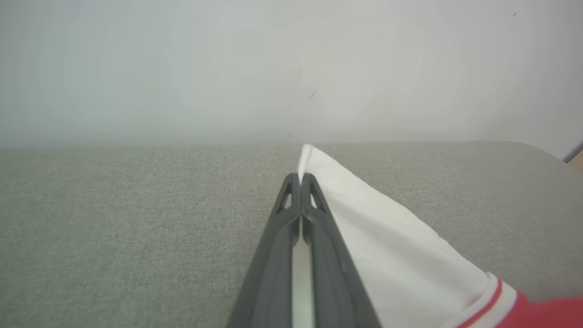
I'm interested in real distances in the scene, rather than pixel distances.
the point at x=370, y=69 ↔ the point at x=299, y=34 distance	152 millimeters
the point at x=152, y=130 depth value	362 millimeters
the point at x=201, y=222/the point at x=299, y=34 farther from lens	the point at x=299, y=34
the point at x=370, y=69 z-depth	400 millimeters
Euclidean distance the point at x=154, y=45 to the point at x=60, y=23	105 millimeters
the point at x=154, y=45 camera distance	288 millimeters
